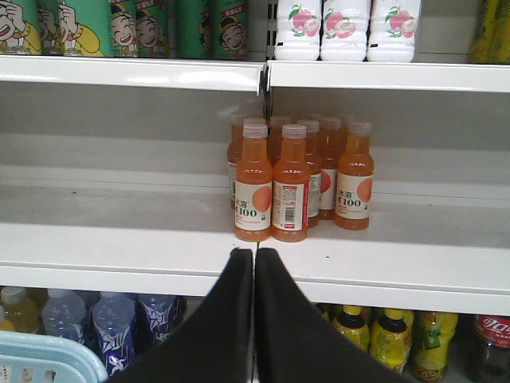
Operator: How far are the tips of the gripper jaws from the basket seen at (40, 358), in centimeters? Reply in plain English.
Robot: From the end effector fingertips to the basket seen at (40, 358) it is 27.7 cm.
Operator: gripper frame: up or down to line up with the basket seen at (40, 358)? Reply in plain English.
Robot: In the tool frame, the vertical direction toward the basket seen at (40, 358) is down.
